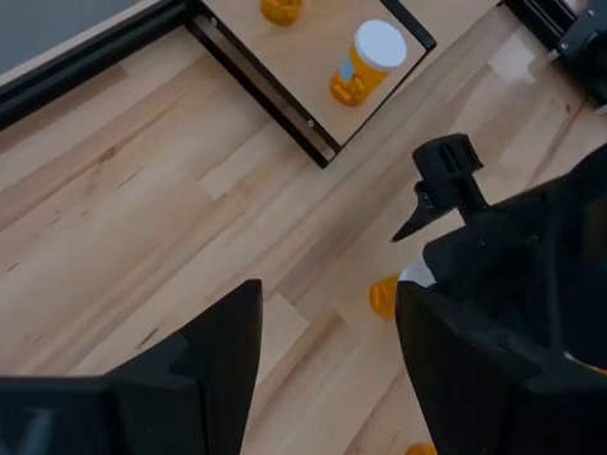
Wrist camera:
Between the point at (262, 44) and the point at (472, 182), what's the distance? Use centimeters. Somewhere around 22.1 centimeters.
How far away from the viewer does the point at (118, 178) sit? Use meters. I'd estimate 0.343 meters.
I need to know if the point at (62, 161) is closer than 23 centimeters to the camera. No.
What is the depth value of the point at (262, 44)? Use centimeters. Estimated at 37.4 centimeters.
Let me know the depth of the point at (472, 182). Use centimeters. 30.6 centimeters.
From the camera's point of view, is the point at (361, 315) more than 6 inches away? Yes.
